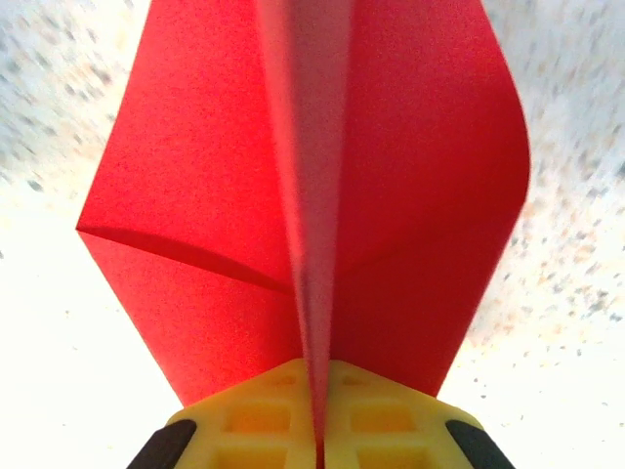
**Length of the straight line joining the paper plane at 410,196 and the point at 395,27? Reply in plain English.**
3.7 centimetres or so.

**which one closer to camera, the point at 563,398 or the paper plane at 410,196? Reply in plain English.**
The paper plane at 410,196, it seems.

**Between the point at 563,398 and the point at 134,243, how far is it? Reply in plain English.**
12.9 centimetres

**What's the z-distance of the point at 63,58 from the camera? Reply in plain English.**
The point at 63,58 sits about 11.2 centimetres away.

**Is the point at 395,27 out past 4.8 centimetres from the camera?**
yep

